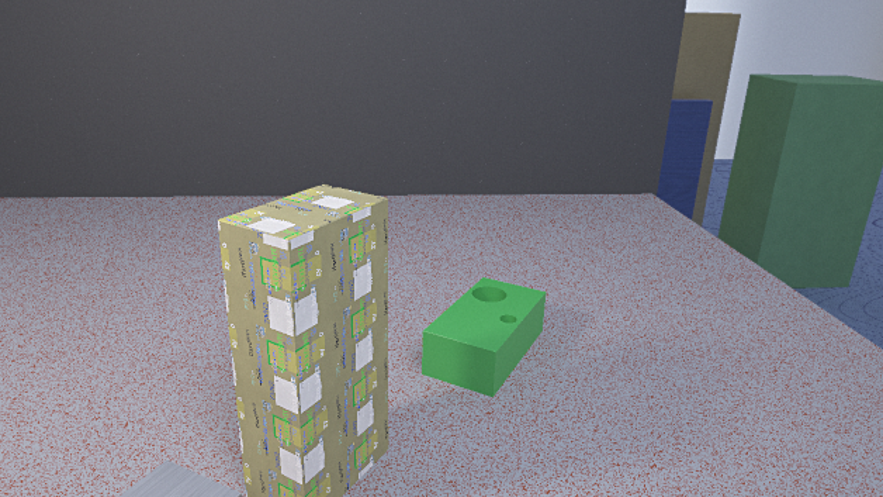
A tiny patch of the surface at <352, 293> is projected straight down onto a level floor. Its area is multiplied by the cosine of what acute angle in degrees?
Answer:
90
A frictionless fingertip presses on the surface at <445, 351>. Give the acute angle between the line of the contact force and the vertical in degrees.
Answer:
90
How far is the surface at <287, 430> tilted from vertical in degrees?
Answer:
0
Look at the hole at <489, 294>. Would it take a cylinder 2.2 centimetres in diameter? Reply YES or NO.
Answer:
YES.
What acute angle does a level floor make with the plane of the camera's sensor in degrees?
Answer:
68
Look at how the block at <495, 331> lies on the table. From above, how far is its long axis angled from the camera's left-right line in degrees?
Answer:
63
